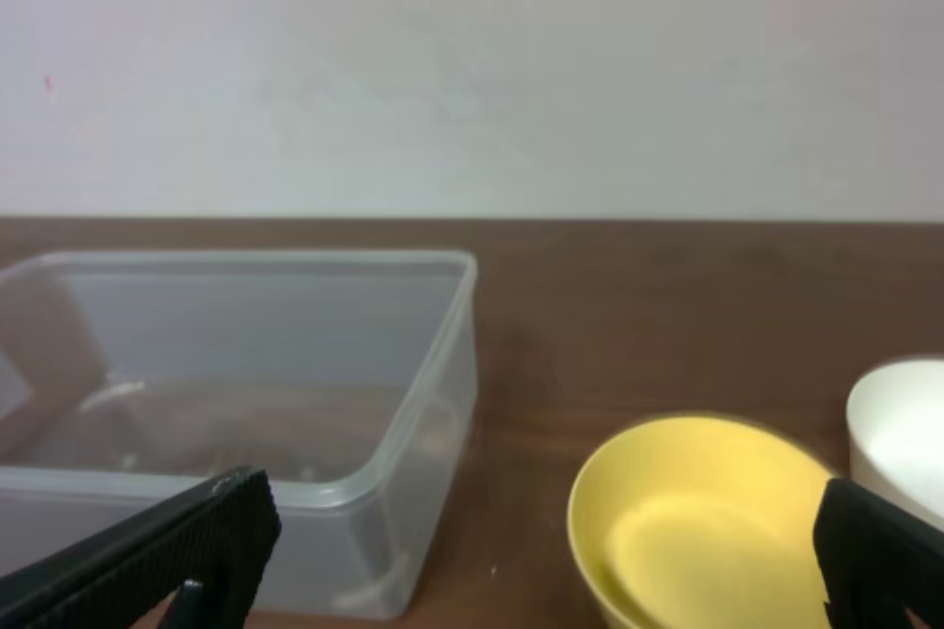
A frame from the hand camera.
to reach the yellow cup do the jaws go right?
yes
